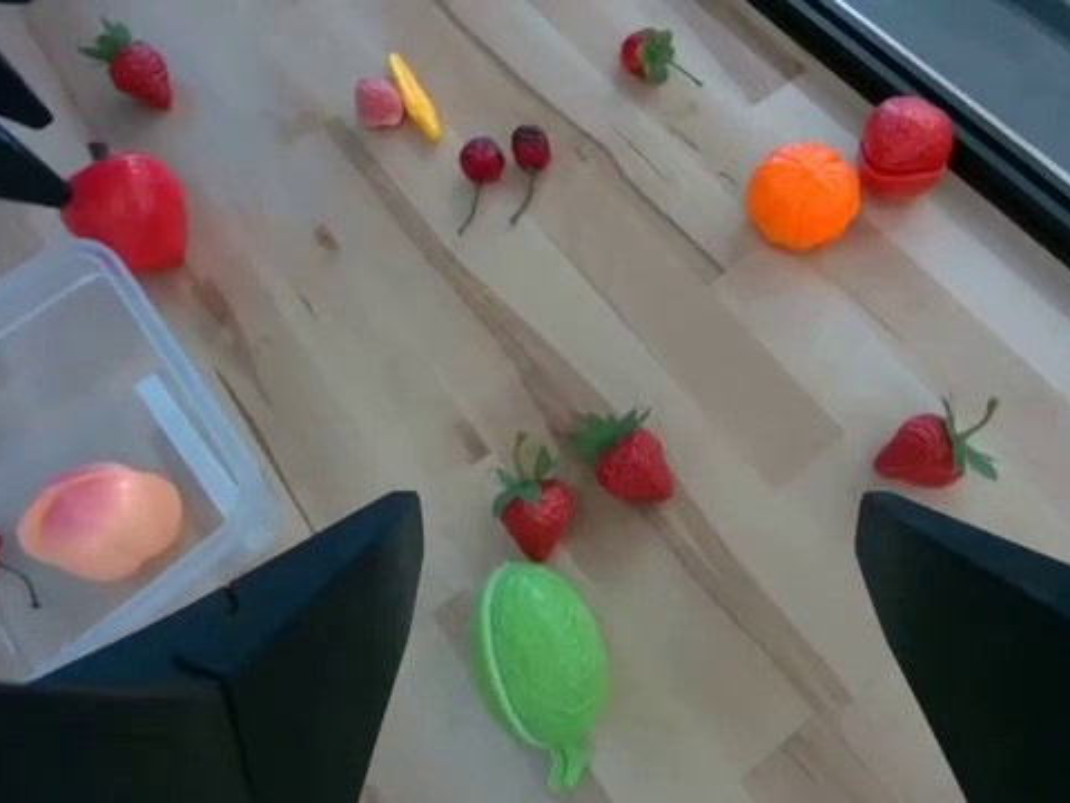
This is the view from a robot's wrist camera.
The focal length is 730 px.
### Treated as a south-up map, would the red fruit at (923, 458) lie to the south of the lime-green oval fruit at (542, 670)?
yes

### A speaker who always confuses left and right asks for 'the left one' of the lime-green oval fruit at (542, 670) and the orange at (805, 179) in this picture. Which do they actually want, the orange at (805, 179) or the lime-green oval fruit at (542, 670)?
the orange

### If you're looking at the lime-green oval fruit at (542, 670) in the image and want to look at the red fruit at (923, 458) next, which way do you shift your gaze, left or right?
right

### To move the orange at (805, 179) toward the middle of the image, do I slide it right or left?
left

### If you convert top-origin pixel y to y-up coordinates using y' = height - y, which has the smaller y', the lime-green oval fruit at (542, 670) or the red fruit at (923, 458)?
the lime-green oval fruit

